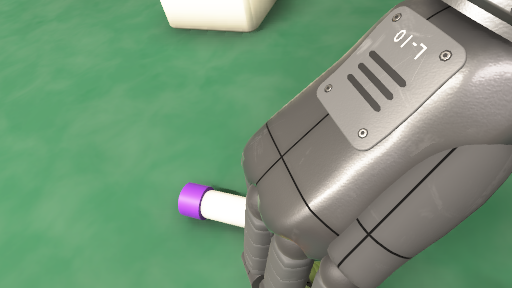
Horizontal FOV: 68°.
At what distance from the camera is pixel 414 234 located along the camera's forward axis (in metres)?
0.108

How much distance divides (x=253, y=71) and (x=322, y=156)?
0.883 feet

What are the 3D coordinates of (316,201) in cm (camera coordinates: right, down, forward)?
(1.9, 1.8, 12.0)

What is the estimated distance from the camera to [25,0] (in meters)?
0.639

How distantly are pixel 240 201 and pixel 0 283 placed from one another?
18.3 centimetres

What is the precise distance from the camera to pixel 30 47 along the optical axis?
51.5cm

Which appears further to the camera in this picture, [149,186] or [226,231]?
[149,186]

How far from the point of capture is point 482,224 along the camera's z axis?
0.231 meters

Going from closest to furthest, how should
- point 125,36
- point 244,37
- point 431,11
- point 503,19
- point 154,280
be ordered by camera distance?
point 503,19, point 431,11, point 154,280, point 244,37, point 125,36

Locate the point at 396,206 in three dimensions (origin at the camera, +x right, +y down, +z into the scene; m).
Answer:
(0.041, 0.018, 0.110)

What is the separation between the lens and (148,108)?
0.373m

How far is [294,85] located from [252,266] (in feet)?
0.718

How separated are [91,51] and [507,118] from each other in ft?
1.558

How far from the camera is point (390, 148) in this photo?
0.112 meters

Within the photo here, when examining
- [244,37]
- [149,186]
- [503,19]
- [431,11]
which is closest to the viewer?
[503,19]

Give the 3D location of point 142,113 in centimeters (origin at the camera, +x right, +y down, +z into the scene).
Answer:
(-11.1, -3.0, 37.0)

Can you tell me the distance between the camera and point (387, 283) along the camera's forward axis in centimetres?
21.9

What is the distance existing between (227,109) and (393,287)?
204 mm

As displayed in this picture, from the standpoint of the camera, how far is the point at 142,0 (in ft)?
1.795

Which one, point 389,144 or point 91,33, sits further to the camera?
point 91,33

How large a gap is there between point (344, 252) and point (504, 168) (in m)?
0.050

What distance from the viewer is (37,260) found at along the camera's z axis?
277 millimetres

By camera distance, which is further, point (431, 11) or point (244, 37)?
point (244, 37)
